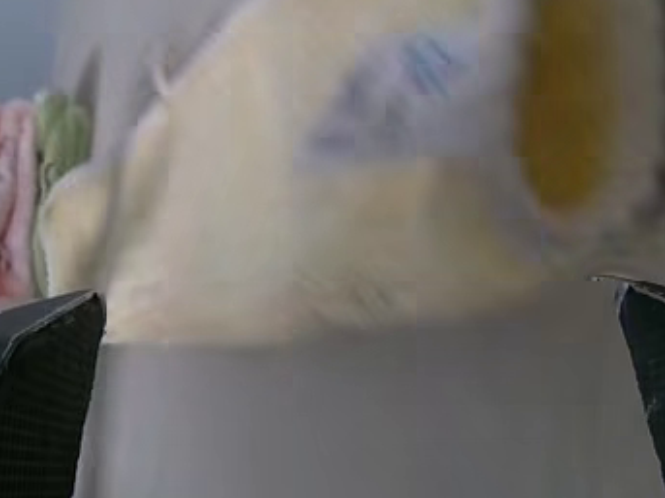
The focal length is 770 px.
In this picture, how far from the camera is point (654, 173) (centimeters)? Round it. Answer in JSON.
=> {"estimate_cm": 12}
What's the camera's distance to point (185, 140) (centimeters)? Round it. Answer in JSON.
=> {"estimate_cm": 31}
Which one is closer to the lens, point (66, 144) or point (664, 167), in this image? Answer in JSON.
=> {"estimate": "point (664, 167)"}
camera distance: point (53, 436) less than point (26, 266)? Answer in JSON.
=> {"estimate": true}
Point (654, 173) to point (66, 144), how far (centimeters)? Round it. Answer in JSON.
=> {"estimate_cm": 53}
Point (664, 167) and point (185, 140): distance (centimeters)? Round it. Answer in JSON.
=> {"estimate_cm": 23}
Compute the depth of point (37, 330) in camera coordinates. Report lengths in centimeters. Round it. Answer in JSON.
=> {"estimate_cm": 8}
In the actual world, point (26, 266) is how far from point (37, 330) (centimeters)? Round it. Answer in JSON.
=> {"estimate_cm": 53}
